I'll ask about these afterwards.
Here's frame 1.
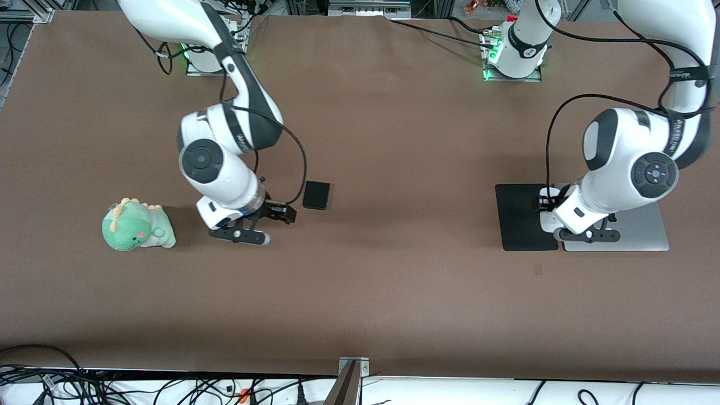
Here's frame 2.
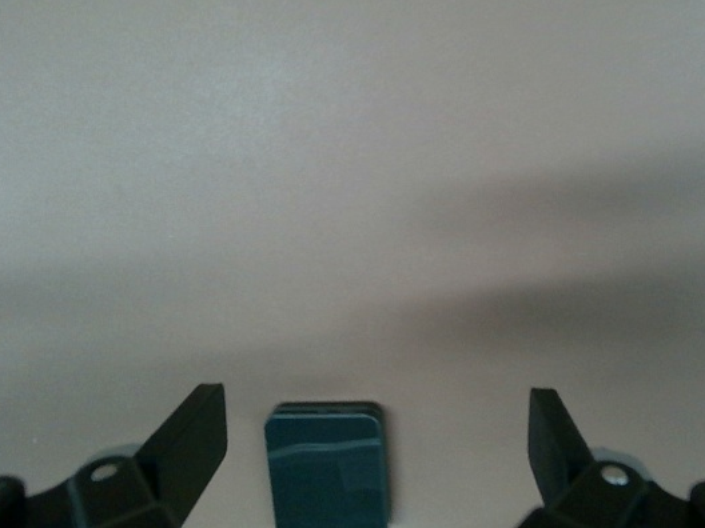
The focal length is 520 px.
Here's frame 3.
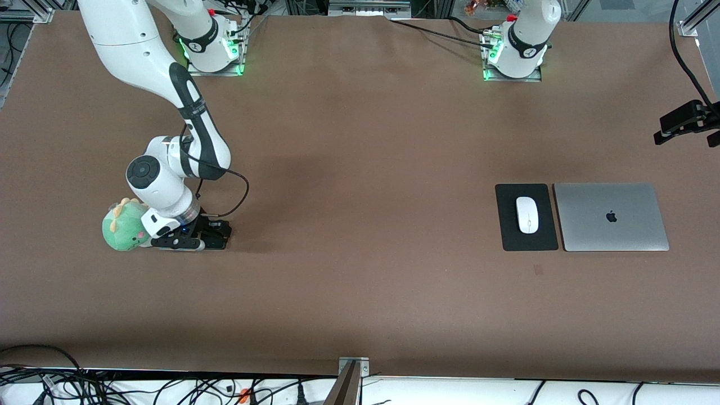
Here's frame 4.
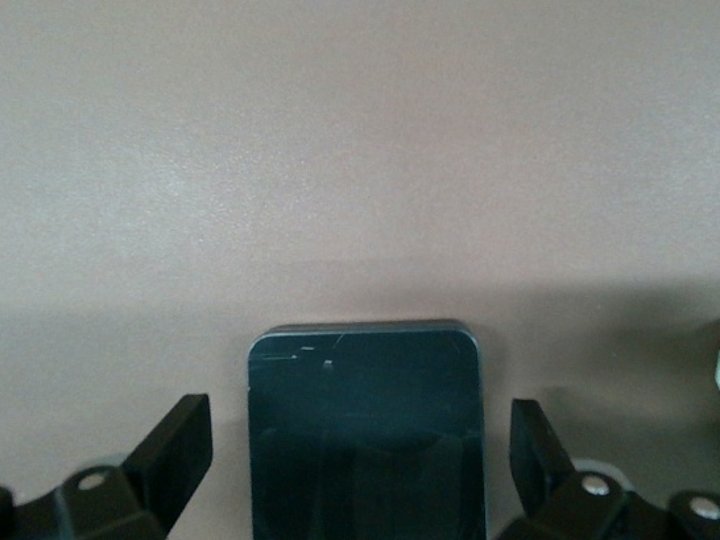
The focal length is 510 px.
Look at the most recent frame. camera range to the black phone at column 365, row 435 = 16 cm
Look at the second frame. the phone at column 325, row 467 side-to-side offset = left by 4 cm
